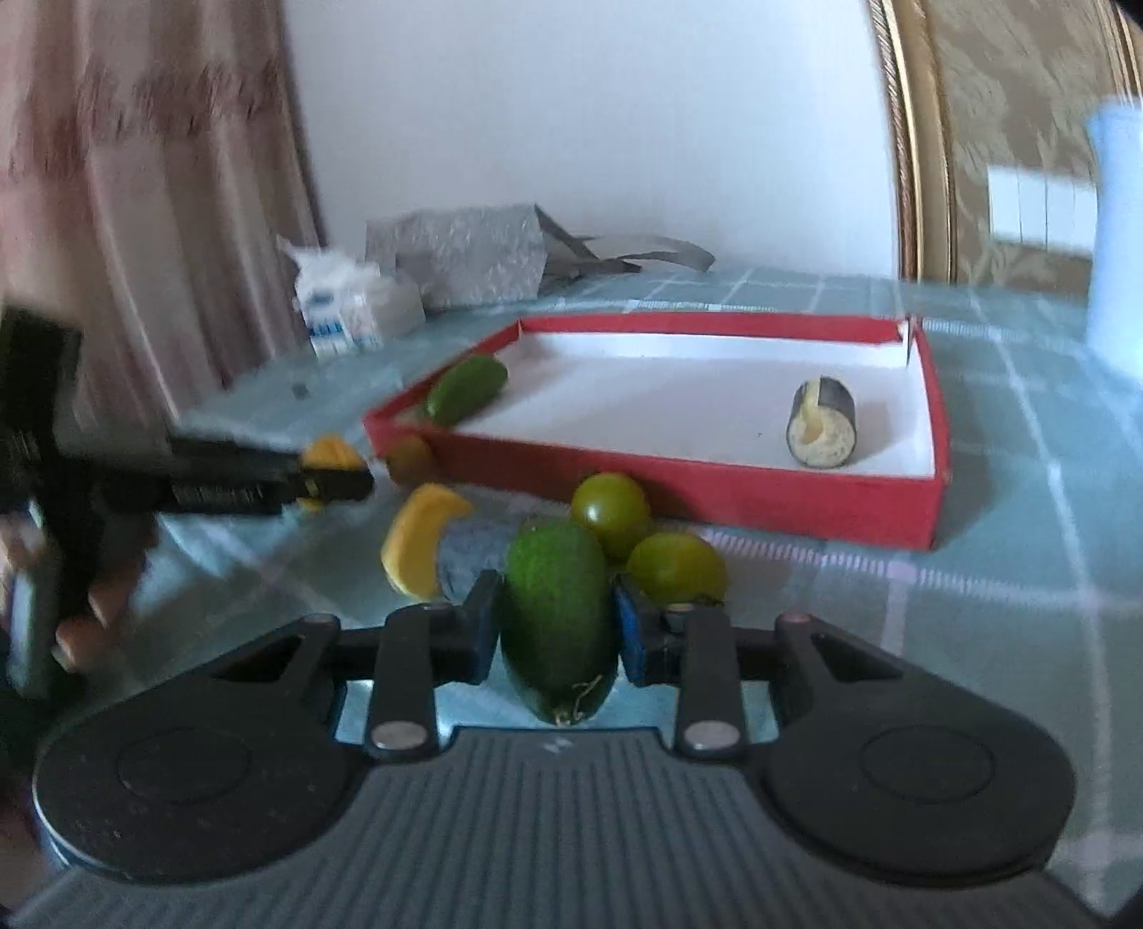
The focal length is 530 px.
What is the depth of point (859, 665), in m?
0.069
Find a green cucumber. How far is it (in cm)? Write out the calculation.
Position in the image: (473, 381)
Edges: (449, 369), (480, 409)
Span in pixels = √((480 − 449)² + (409 − 369)²) = 51 px
Actual span ≈ 3.6 cm
Depth = focal length × actual span / span in pixels = 530 × 3.6 / 51 = 37.4 cm
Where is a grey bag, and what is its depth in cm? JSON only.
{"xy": [473, 256], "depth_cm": 63.5}
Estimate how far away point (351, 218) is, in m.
1.139
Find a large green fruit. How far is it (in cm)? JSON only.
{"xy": [557, 637], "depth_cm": 10.9}
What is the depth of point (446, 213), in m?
0.630
